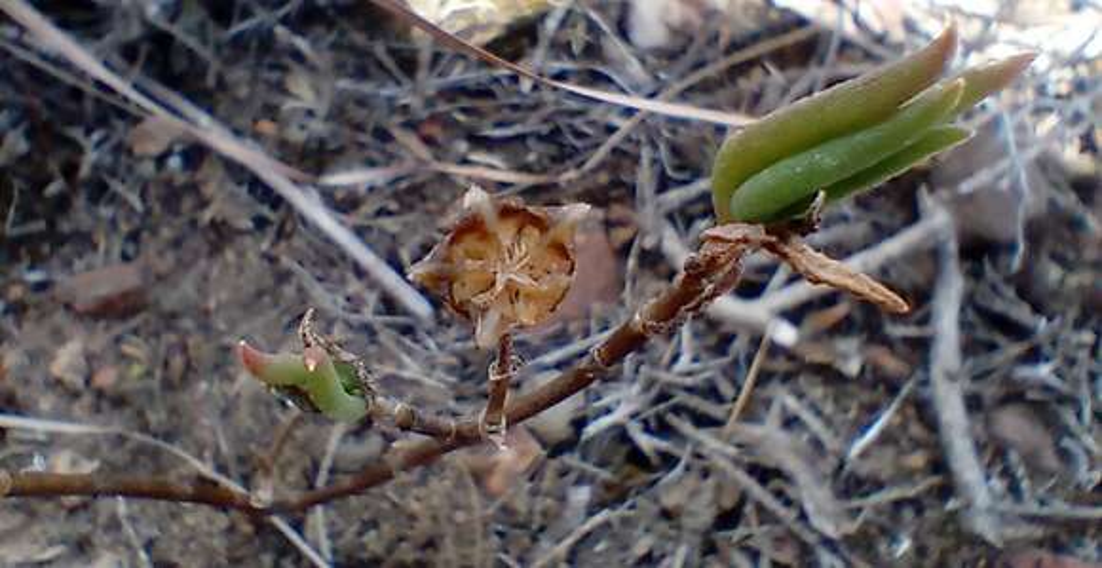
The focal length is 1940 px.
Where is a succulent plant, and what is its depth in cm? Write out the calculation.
Position in the image: (850, 133)
Endpoints: (713, 198), (1032, 54)
Apparent size = √((1032 − 713)² + (198 − 54)²) = 350 px
True size ≈ 1.6 cm
Depth = focal length × true size ÷ apparent size = 1940 × 1.6 ÷ 350 = 8.9 cm
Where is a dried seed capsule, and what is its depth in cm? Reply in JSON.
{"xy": [504, 265], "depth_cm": 9.5}
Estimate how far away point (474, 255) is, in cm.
9.6
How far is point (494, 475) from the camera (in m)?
0.14
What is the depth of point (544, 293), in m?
0.10
